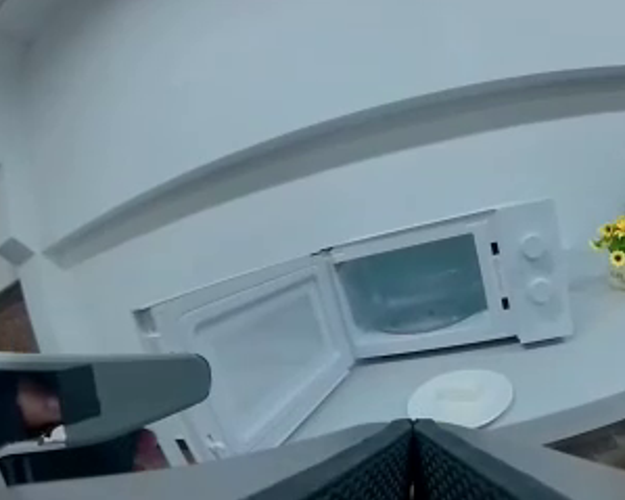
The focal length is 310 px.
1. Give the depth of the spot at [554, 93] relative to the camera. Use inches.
38.6 in, roughly.
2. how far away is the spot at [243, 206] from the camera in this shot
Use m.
The spot at [243, 206] sits about 1.525 m away.
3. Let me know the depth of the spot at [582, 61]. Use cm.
82.2 cm from the camera.
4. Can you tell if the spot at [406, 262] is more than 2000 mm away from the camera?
Nope.
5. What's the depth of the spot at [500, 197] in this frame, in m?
That's 1.111 m.
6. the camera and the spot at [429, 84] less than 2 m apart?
Yep.
